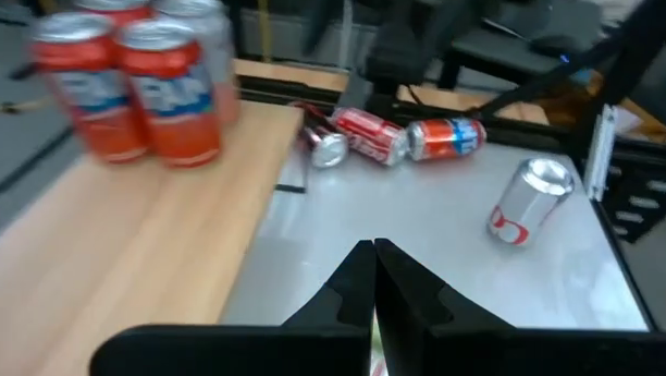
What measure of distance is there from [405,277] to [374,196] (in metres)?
0.467

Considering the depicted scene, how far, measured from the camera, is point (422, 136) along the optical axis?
56.6 cm

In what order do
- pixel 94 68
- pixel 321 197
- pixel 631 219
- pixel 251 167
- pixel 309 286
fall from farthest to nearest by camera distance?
pixel 631 219 → pixel 321 197 → pixel 309 286 → pixel 251 167 → pixel 94 68

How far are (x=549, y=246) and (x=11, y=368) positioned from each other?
0.576 metres

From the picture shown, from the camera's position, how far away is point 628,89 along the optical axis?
0.545m

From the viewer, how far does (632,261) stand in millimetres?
487

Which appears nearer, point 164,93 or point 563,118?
point 164,93

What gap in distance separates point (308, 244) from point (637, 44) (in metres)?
0.558

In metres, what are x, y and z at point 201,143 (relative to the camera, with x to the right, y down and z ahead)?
(-0.121, -0.041, 0.326)

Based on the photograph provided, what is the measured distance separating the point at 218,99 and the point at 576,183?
1.921ft

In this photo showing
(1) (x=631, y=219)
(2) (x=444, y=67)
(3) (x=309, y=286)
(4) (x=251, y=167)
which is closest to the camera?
(4) (x=251, y=167)

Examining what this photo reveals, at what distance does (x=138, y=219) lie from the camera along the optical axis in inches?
11.77

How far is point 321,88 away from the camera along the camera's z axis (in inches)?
28.24

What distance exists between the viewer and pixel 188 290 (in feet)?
0.840

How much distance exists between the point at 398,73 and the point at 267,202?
1.235 ft

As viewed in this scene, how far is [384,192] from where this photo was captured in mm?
549

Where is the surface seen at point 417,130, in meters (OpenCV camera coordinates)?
(0.137, -0.093, 0.570)

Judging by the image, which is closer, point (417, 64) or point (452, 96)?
point (417, 64)

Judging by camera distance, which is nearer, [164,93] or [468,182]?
[164,93]

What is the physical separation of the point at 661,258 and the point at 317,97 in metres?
1.629

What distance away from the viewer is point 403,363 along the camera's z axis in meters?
0.072

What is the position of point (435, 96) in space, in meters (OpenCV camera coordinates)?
(0.220, -0.196, 0.752)

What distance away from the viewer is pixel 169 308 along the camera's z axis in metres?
0.246
